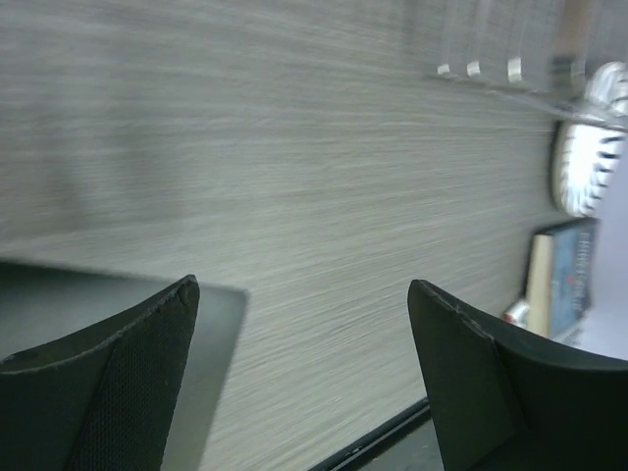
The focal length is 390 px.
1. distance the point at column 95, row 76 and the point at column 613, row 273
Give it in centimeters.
Around 83.5 centimeters
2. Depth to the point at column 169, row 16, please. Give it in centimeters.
Around 17.3 centimeters
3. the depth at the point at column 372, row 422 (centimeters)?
Around 36.2 centimeters
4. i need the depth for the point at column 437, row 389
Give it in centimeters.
Around 11.7 centimeters
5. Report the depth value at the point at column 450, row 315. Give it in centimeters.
Around 10.7 centimeters
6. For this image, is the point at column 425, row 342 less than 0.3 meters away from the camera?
Yes
